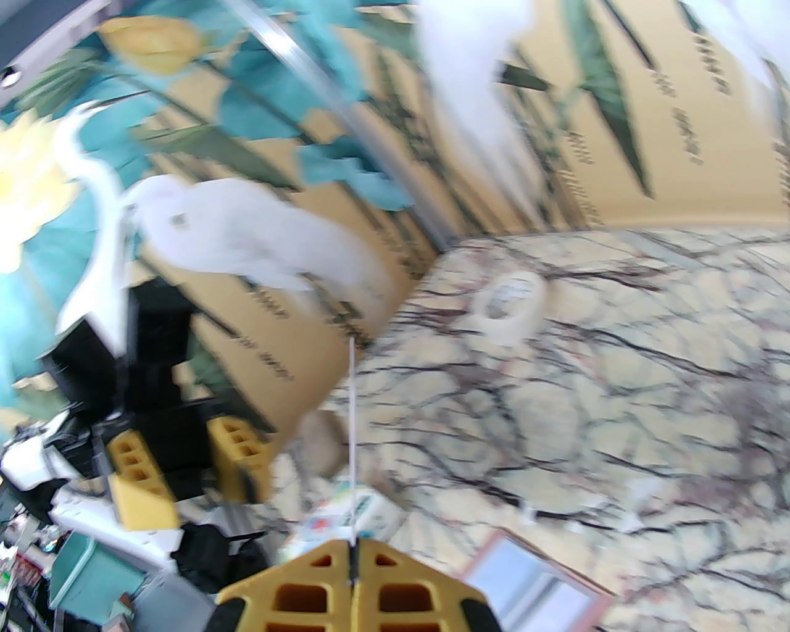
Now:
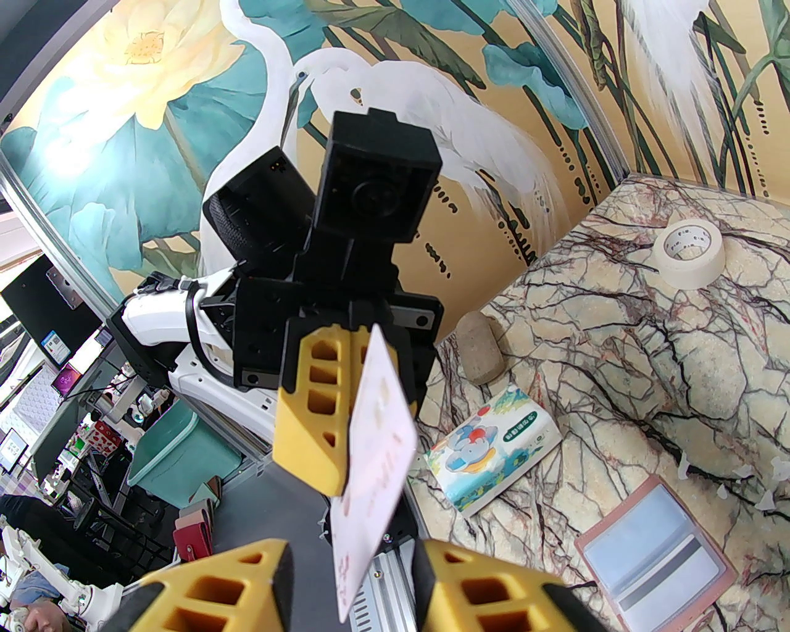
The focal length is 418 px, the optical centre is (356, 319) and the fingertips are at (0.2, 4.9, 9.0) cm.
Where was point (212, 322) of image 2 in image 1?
[61, 453]
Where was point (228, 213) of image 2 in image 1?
[59, 370]
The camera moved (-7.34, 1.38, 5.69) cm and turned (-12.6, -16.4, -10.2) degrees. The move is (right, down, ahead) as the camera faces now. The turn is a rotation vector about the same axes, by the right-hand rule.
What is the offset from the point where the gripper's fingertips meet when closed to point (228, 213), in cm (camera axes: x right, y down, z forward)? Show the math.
Same point in image 1: (59, 370)
Lens distortion: too large to triangulate
Depth by eye ≈ 23.8 cm
Right of the camera ≈ -7.8 cm
Down from the camera ≈ -6.4 cm
Offset = (right, down, depth) − fingertips = (-7.8, -6.4, 23.8) − (0.2, 4.9, 9.0) = (-8.0, -11.3, 14.8) cm
Would closing now pinch that exact spot? no
